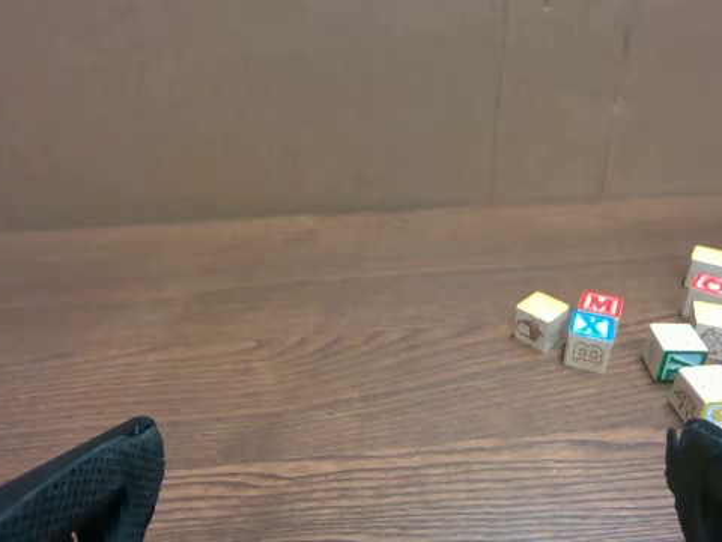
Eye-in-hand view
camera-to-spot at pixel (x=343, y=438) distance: 30.8 centimetres
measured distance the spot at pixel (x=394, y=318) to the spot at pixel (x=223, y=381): 14.3 centimetres
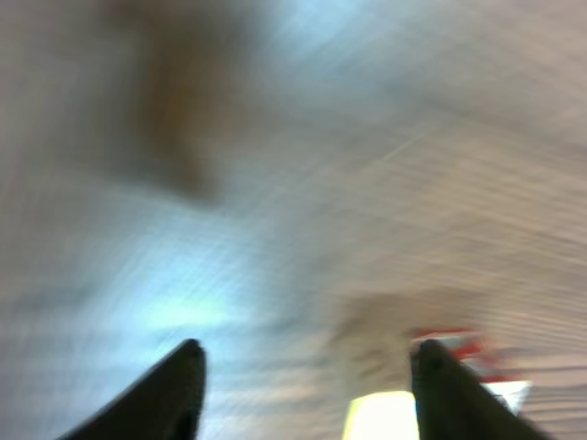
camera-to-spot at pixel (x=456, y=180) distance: 13.2 centimetres
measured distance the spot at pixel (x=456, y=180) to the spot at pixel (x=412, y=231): 2.3 centimetres
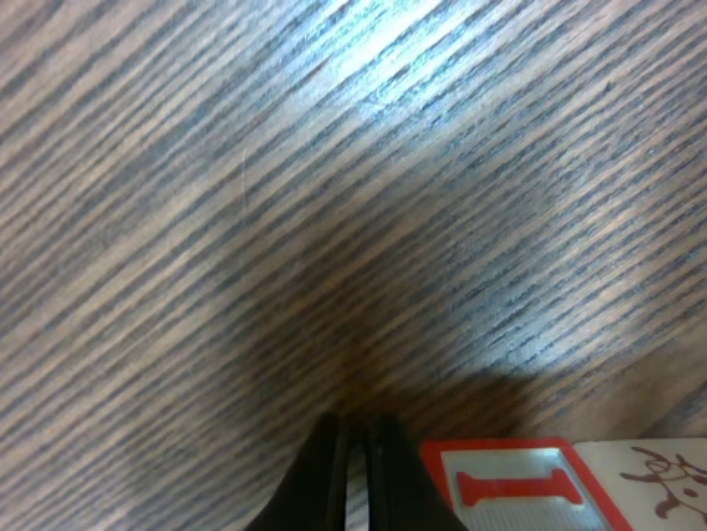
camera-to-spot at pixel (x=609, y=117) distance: 8.3 centimetres
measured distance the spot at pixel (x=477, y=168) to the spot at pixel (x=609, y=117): 2.4 centimetres
